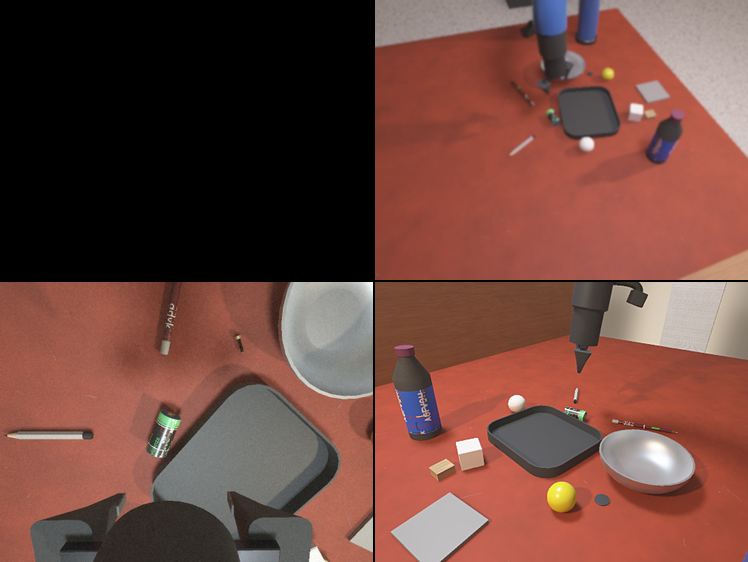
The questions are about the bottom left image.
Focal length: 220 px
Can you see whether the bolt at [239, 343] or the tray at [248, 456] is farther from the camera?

The tray.

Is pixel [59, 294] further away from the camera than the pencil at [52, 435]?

No.

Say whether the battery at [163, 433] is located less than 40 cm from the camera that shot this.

Yes.

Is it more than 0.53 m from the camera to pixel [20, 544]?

No.

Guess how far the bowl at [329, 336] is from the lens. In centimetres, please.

About 24.1 cm.

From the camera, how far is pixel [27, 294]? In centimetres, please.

About 22.0 cm.

